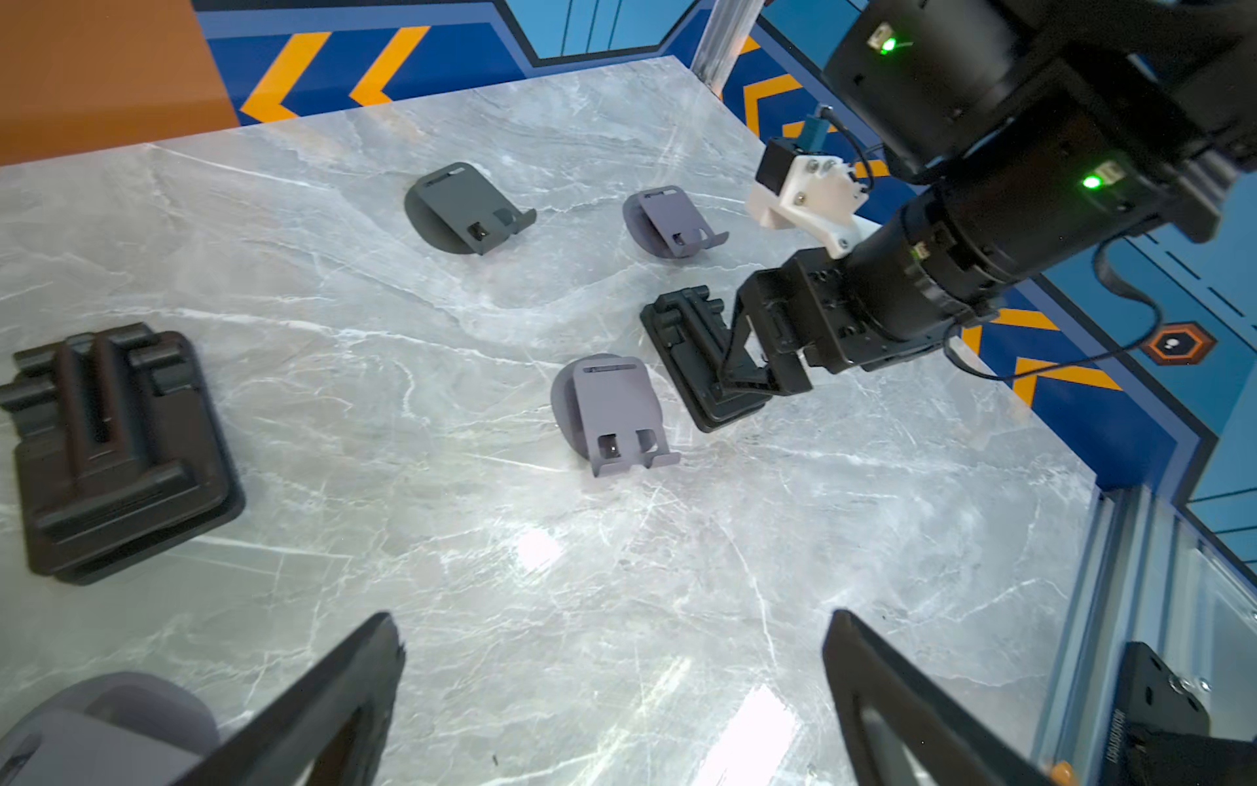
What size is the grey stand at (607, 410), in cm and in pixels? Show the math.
Physical size ≈ 7.9 cm
Opposite edges: (587, 357), (629, 467)
Size in the image = √((629 − 587)² + (467 − 357)²) = 118 px
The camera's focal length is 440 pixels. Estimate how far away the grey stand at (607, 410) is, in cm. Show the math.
Distance = focal length × physical size ÷ size in the image = 440 × 7.9 ÷ 118 = 29.5 cm
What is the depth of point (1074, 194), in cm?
16.0
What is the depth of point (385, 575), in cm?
23.7
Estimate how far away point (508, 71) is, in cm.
46.5
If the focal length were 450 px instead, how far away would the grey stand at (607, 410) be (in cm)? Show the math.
Distance = focal length × physical size ÷ size in the image = 450 × 7.9 ÷ 118 = 30.1 cm
